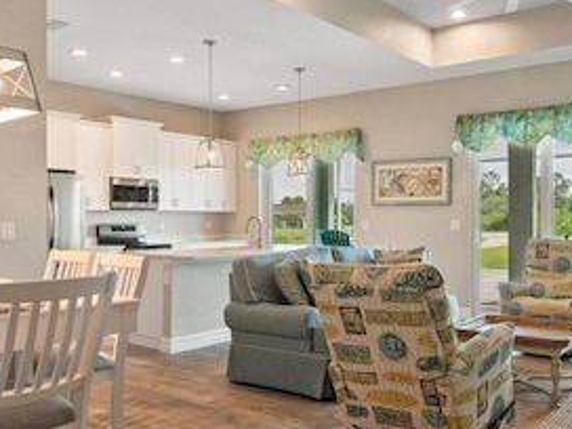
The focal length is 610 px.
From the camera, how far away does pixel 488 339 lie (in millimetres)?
2984

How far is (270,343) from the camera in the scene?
427 centimetres

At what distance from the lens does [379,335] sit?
284cm

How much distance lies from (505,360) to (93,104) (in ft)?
20.6

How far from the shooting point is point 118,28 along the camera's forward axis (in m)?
5.36

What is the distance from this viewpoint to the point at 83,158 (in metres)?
7.19

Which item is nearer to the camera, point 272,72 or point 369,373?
point 369,373

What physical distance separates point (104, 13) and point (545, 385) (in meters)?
4.35

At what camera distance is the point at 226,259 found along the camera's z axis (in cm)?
569

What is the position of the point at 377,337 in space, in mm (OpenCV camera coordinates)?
(438, 580, 2849)

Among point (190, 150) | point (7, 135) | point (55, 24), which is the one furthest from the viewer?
point (190, 150)

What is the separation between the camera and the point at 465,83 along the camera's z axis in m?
6.91

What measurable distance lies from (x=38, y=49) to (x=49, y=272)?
1909mm

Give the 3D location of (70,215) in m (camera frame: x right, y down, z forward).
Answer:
(-2.14, 0.02, 6.28)

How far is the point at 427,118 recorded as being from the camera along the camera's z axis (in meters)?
7.23

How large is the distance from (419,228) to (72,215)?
3887 millimetres

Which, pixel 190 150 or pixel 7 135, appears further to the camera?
pixel 190 150

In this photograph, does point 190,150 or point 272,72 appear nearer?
point 272,72

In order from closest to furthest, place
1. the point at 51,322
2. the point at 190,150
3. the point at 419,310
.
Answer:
the point at 51,322 < the point at 419,310 < the point at 190,150

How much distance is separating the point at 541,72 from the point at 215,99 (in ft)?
14.1

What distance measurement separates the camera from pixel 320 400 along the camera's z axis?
13.3 ft

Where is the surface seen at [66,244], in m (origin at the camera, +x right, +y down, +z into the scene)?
(-2.16, 0.31, 6.21)

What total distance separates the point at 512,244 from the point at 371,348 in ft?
14.2
